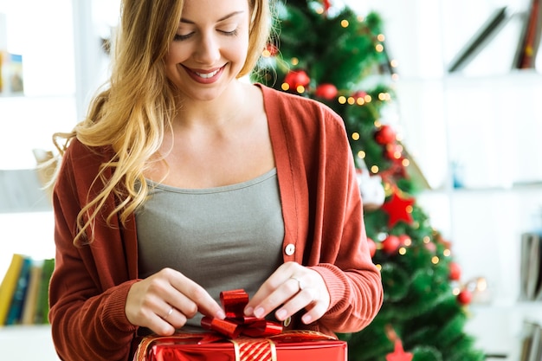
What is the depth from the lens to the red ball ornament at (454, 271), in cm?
273.2
